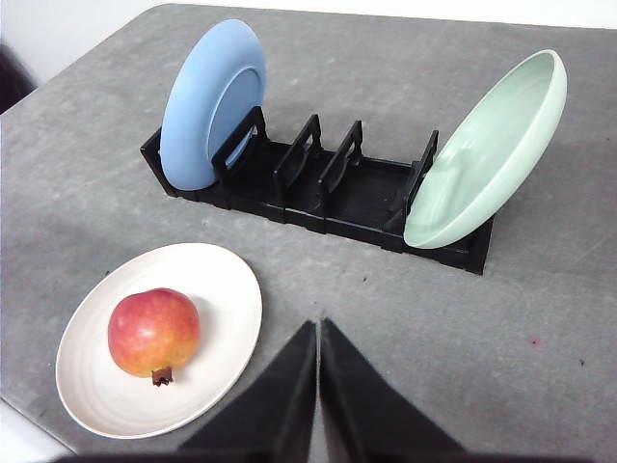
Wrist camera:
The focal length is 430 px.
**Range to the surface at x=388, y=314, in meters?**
0.412

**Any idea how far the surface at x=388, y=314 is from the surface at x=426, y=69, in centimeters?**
41.6

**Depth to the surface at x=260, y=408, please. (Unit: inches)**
3.0

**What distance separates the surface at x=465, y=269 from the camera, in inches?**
16.8

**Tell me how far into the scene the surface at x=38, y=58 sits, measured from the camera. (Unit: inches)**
57.0

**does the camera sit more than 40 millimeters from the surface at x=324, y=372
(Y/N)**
Y

